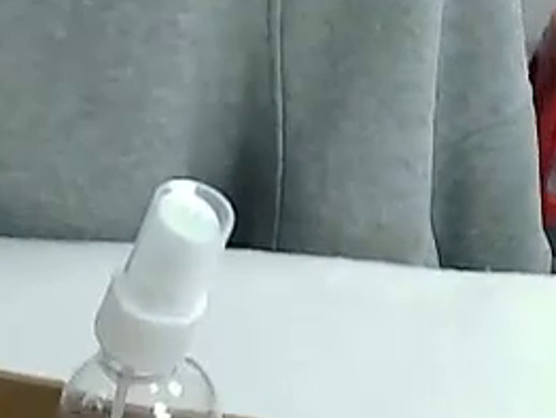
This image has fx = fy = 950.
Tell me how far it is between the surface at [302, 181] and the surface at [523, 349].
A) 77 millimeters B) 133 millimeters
B)
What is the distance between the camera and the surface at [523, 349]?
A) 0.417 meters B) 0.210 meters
A)
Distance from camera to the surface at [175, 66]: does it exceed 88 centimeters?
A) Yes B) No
B)
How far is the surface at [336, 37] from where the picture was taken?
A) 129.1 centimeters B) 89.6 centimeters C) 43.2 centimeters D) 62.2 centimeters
C)
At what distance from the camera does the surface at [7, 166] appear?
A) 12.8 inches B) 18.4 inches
B)
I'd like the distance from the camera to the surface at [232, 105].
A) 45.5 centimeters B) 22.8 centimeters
A)
